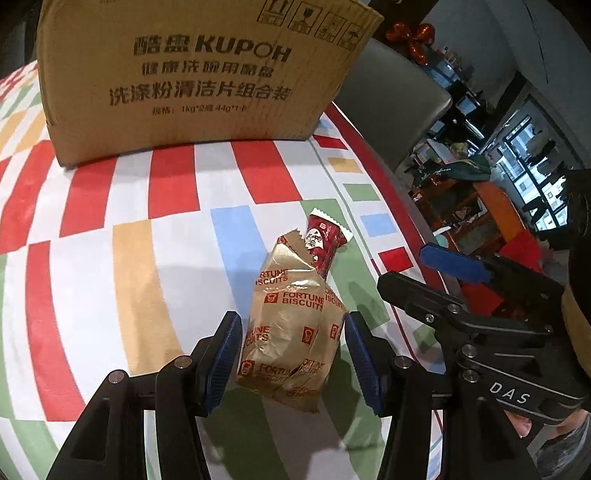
Input: Range to the checked tablecloth at x=101, y=264?
Output: 10.5 cm
Input: Range to the point at x=256, y=209?
Output: 16.7 cm
Input: Range to the dark red snack bar at x=323, y=244?
Output: 15.0 cm
Input: Range to the point at x=329, y=109?
Output: 30.2 cm
Input: Range to the point at x=301, y=191?
Output: 19.4 cm
Input: Range to the point at x=208, y=326?
Output: 11.6 cm
